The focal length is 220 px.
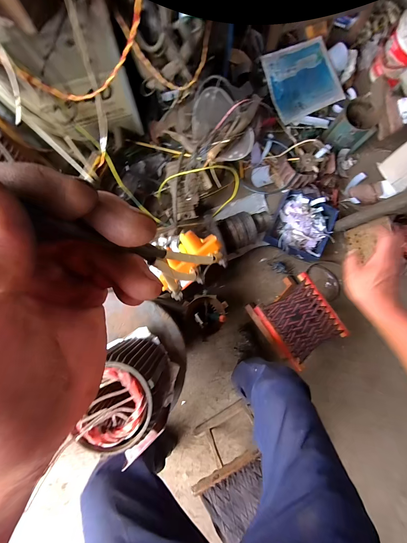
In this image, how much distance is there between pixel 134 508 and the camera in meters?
0.48

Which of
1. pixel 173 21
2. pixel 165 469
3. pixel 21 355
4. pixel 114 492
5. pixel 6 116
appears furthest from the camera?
pixel 165 469

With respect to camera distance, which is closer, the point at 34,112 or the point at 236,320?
the point at 34,112

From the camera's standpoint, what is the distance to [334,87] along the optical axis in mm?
1044

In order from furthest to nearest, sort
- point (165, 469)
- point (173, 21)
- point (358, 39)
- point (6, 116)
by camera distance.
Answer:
point (358, 39) → point (165, 469) → point (6, 116) → point (173, 21)

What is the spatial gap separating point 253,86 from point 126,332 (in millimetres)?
1191

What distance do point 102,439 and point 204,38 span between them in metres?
1.02

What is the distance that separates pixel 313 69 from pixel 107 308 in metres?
1.36

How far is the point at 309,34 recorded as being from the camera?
1021 millimetres

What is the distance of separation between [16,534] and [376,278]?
4.908 ft

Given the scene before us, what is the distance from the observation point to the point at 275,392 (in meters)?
0.51

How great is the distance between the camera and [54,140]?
660 mm

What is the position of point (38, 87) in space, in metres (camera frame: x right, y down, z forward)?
(-0.431, -0.480, 0.578)

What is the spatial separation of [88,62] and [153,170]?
0.45 metres

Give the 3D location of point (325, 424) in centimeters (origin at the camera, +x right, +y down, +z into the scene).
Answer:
(57.6, 72.0, 104.4)

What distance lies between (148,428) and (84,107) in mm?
1014

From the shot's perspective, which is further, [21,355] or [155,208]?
[155,208]

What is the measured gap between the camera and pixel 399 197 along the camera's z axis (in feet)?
2.14

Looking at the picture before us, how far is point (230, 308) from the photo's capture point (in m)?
0.99

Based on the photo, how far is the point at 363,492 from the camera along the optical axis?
0.94 metres

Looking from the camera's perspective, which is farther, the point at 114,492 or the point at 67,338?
the point at 114,492

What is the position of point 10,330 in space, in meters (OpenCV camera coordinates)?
(-0.061, 0.018, 0.070)

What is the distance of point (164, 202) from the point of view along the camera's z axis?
3.305 ft
